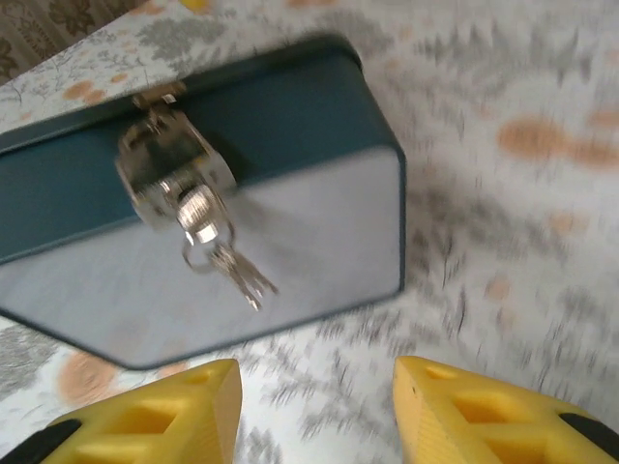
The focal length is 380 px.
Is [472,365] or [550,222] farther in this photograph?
[550,222]

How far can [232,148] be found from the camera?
0.133 meters

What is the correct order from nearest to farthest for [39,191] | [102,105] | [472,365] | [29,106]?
[39,191] < [102,105] < [472,365] < [29,106]

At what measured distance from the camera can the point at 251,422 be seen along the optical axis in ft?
0.647

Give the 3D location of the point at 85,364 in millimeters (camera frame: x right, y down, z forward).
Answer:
(-144, 85, 237)

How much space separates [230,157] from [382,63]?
0.293 m

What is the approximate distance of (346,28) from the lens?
0.425 m

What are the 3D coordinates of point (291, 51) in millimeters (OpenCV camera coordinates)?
(-9, -77, 160)

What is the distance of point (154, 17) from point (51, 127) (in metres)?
0.507

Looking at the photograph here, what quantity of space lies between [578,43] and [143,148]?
0.381m

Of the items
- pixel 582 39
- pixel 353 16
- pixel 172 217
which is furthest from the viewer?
pixel 353 16

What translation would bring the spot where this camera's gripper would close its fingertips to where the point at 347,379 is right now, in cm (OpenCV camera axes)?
(1.8, 4.3, 10.7)

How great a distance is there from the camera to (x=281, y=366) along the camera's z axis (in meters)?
0.212

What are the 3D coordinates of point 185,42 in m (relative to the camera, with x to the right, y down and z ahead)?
(-0.166, -0.248, 0.490)

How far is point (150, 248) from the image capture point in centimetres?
13.8

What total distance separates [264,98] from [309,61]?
28 mm

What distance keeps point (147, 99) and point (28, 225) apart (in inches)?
2.62

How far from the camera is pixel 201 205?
10.5 centimetres

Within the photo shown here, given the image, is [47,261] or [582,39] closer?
[47,261]

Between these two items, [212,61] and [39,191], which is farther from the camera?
[212,61]

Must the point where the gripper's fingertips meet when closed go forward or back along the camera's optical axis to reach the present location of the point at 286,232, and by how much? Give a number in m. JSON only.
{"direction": "forward", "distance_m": 0.055}

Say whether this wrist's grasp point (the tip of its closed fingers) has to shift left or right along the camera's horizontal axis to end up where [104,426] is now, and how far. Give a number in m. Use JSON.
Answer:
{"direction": "left", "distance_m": 0.035}

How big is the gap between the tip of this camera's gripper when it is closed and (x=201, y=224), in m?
0.051

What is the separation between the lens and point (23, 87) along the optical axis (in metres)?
0.509

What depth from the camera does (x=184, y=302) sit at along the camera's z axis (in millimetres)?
172

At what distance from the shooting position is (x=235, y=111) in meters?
0.146

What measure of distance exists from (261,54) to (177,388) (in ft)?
0.460
